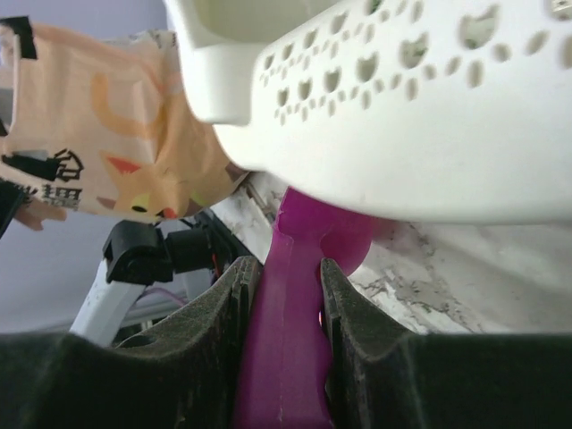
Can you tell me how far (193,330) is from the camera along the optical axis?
80mm

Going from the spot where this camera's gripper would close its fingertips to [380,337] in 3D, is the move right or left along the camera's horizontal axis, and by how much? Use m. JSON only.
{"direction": "right", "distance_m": 0.017}

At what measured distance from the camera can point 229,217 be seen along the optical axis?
51.1 centimetres

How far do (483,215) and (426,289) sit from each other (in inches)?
5.59

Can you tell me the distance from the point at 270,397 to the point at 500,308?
4.96 inches

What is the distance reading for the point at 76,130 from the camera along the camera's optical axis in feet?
0.961

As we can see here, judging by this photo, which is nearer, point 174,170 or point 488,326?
point 488,326

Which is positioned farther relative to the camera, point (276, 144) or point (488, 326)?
point (488, 326)

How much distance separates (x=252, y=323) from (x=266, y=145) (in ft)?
0.243

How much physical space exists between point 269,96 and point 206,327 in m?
0.096

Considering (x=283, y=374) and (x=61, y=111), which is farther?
(x=61, y=111)

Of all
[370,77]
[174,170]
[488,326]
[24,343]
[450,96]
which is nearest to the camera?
[24,343]

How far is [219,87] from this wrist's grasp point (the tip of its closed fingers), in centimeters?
8.1

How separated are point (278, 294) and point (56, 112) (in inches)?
9.64

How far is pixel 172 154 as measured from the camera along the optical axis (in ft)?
1.063

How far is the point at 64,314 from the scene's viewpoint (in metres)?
1.561

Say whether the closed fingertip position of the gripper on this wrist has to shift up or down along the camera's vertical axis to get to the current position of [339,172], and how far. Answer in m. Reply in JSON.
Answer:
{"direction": "up", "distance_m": 0.032}

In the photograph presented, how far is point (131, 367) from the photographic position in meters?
0.045

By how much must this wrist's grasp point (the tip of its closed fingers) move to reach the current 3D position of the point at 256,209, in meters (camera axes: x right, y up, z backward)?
(-0.032, 0.025, -0.266)

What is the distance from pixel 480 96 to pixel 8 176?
0.336 m

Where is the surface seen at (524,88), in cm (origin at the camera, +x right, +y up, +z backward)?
(3.8, 2.0, -6.0)

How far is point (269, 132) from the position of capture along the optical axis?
0.150 metres

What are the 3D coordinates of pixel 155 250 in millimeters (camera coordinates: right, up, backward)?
(-172, -48, -519)

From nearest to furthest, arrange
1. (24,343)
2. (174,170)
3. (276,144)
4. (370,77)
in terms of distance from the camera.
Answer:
(24,343), (370,77), (276,144), (174,170)

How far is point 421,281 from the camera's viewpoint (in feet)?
0.678

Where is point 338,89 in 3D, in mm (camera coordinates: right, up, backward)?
(15, 35, -107)

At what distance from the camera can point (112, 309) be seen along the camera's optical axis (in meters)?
0.559
